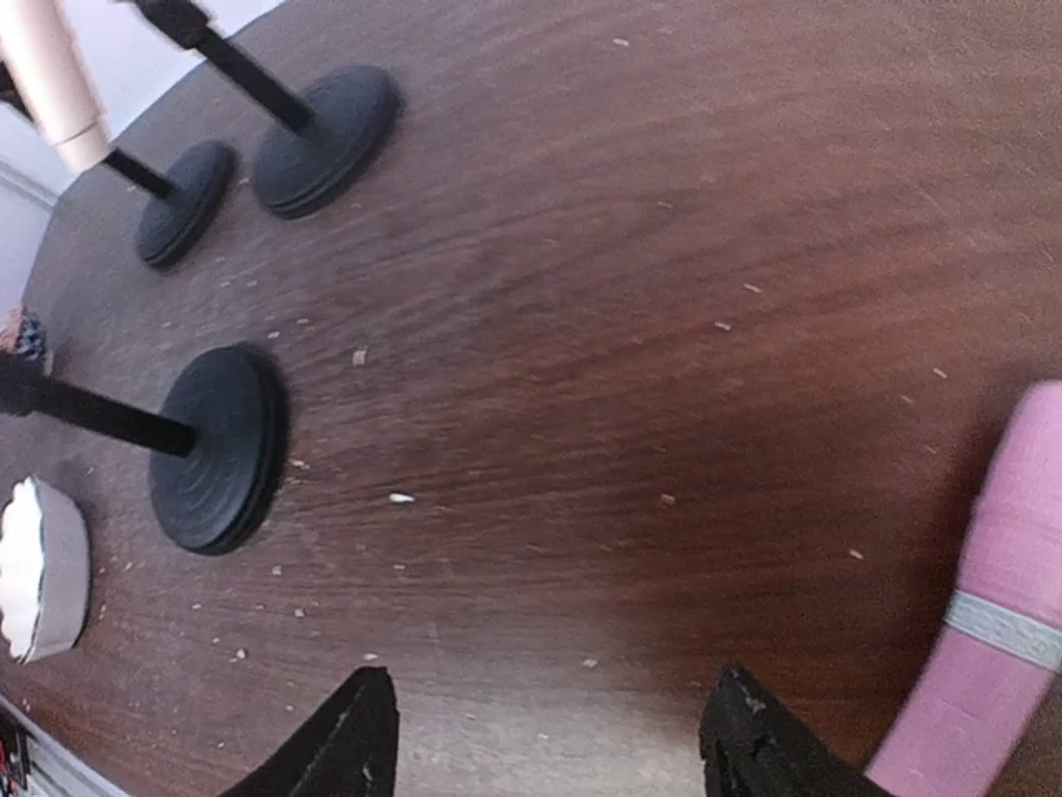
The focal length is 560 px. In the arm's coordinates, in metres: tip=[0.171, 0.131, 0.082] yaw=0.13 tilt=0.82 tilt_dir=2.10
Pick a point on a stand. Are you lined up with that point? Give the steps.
Stand: at (219, 432)
Going straight down, the gripper lands at: (646, 643)
Offset right in the picture ≈ -0.195 m
Offset up in the picture ≈ 0.084 m
Picture right, in the arm's axes = (cos(yaw), sin(yaw)) = (cos(0.13), sin(0.13)) = (0.992, 0.130)
Picture up, in the arm's axes = (-sin(yaw), cos(yaw)) = (-0.130, 0.992)
Move = offset right × picture right + offset up × picture up = -0.195 × (0.992, 0.130) + 0.084 × (-0.130, 0.992) = (-0.204, 0.058) m
Goal = tip + move = (0.171, 0.131) + (-0.204, 0.058) = (-0.033, 0.189) m
Distance to move = √((-0.204)² + 0.058²) = 0.212 m
Lined up (within 0.02 m)? 0.212 ≥ 0.02, so no
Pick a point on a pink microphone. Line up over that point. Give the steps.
Pink microphone: at (993, 664)
Going straight down, the gripper lands at: (646, 643)
Offset right in the picture ≈ 0.096 m
Offset up in the picture ≈ -0.012 m
Picture right, in the arm's axes = (cos(yaw), sin(yaw)) = (cos(0.13), sin(0.13)) = (0.992, 0.130)
Picture up, in the arm's axes = (-sin(yaw), cos(yaw)) = (-0.130, 0.992)
Move = offset right × picture right + offset up × picture up = 0.096 × (0.992, 0.130) + (-0.012) × (-0.130, 0.992) = (0.097, 0.001) m
Goal = tip + move = (0.171, 0.131) + (0.097, 0.001) = (0.268, 0.132) m
Distance to move = √(0.097² + 0.001²) = 0.097 m
Already lined up (within 0.02 m)? 0.097 ≥ 0.02, so no
